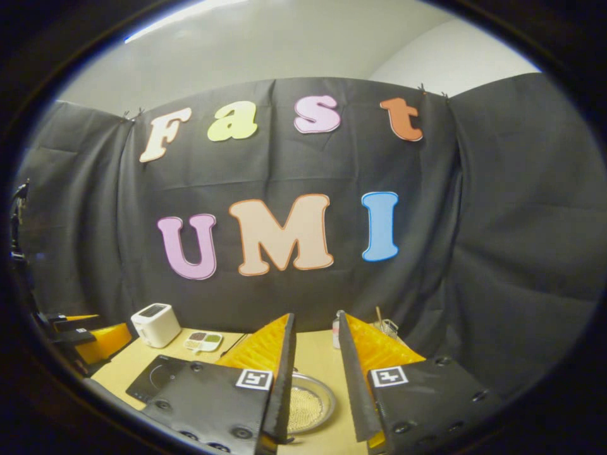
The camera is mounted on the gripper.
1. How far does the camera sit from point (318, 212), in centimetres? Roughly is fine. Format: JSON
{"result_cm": 74}
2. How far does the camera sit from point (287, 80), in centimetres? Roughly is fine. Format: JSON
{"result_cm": 75}
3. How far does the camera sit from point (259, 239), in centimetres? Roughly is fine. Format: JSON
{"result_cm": 74}
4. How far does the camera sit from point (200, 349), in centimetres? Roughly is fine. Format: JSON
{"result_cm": 59}
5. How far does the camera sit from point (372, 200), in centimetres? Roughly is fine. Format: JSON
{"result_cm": 75}
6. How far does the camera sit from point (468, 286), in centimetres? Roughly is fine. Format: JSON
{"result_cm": 61}
